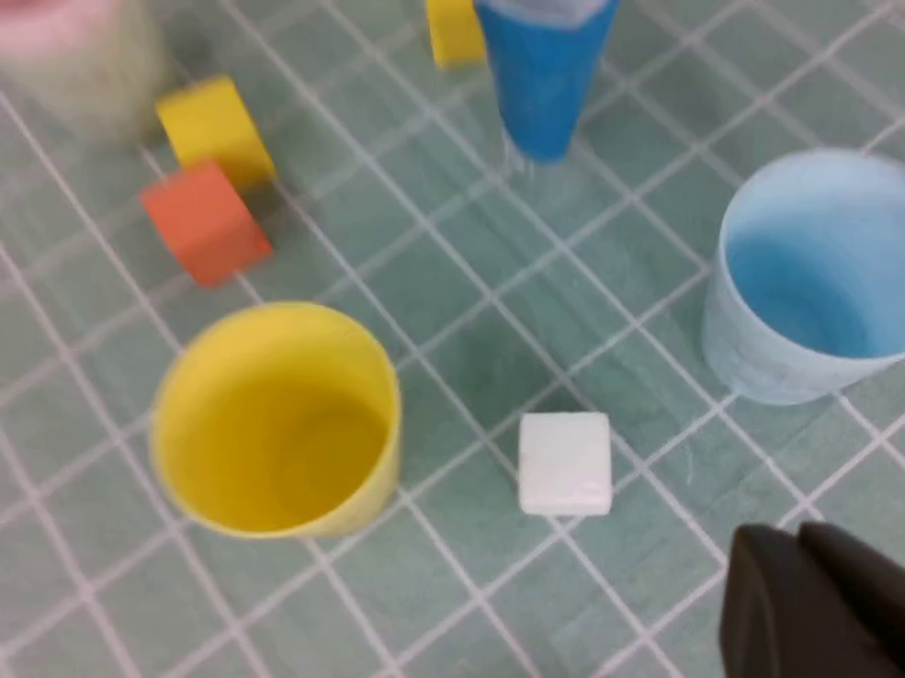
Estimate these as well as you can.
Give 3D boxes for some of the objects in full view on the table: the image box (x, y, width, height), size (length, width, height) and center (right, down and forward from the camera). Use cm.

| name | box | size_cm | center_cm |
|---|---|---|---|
| yellow cup | [151, 302, 251, 236] | [7.7, 7.4, 8.8] | [-5.3, 4.0, 30.9] |
| orange cube | [141, 161, 131, 126] | [3.7, 3.6, 3.7] | [-10.7, -4.9, 37.7] |

